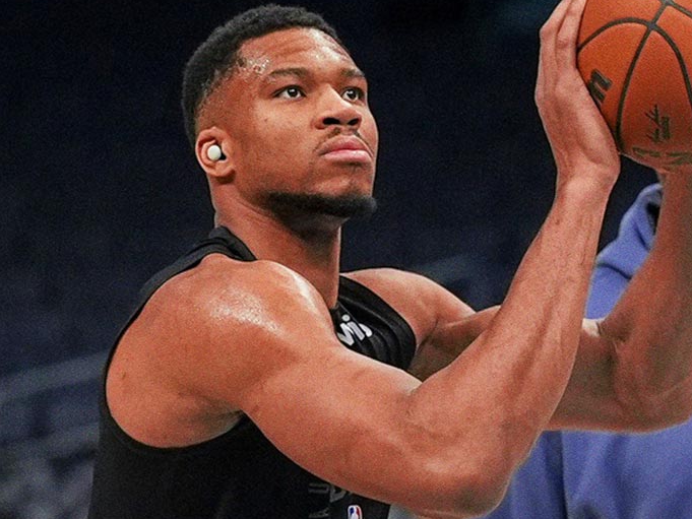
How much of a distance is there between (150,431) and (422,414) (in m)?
0.83

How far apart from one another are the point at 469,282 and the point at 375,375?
17.1 metres

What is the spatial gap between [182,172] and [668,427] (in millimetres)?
18978

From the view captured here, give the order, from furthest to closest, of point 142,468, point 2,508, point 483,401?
point 2,508, point 142,468, point 483,401

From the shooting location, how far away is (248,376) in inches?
196

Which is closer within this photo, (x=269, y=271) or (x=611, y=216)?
(x=269, y=271)

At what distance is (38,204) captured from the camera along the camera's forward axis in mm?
24793

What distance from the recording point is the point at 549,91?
5198 mm

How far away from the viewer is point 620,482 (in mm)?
7064

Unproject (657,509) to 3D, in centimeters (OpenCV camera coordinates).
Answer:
(62, 50, 693)

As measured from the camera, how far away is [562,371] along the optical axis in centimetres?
473

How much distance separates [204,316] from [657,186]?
9.71ft

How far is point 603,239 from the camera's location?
2058cm

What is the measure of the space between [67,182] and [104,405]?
19563mm

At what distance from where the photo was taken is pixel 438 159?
25.1 m

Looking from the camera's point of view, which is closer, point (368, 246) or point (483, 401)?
point (483, 401)

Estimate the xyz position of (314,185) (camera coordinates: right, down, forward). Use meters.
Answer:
(-0.05, -0.12, 5.66)

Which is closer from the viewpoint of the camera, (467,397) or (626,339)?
(467,397)

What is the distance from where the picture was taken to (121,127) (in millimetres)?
25356

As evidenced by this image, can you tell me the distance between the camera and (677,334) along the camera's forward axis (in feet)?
19.5

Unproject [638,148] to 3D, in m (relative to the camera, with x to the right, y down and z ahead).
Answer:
(0.44, -0.17, 5.22)

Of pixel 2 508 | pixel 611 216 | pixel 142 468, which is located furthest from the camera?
pixel 611 216

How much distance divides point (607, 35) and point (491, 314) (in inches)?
57.9
